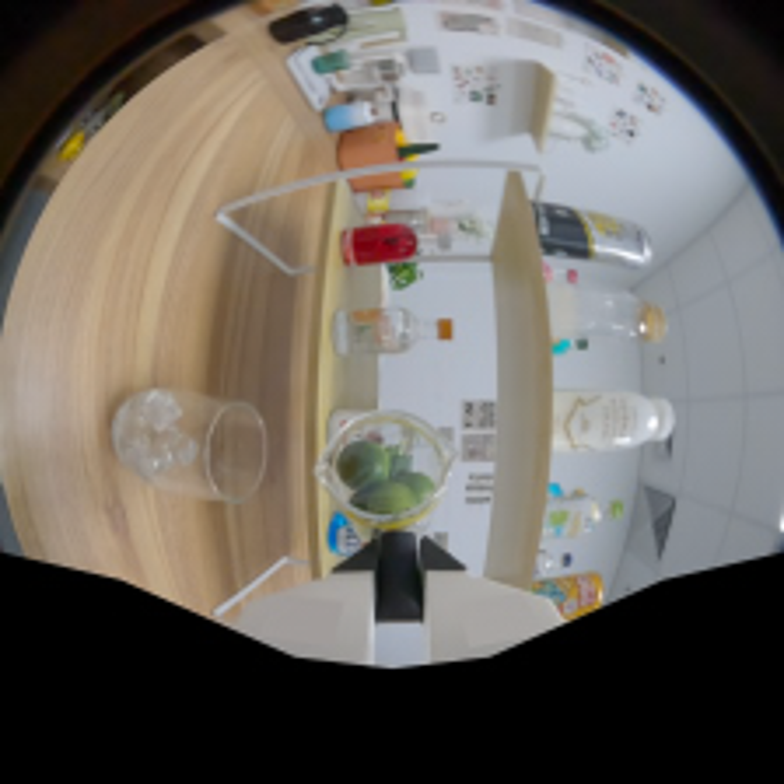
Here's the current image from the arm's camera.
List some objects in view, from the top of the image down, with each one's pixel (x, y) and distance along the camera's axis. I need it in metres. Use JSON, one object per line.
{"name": "orange container", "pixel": [369, 145], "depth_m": 0.546}
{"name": "red bottle", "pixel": [372, 243], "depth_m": 0.247}
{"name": "clear bottle", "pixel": [575, 313], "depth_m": 0.210}
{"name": "clear bottle", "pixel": [362, 330], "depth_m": 0.237}
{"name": "wooden shelf", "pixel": [523, 355], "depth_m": 0.245}
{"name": "wooden shelf", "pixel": [344, 383], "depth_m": 0.281}
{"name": "ice cube", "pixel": [162, 411], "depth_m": 0.150}
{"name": "white bottle", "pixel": [582, 421], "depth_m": 0.200}
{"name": "clear glass cup", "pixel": [176, 439], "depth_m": 0.139}
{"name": "ice cube", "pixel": [187, 449], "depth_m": 0.137}
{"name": "ice cube", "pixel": [148, 463], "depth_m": 0.144}
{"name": "clear bottle", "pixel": [575, 516], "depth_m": 0.203}
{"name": "orange container", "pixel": [582, 593], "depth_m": 0.193}

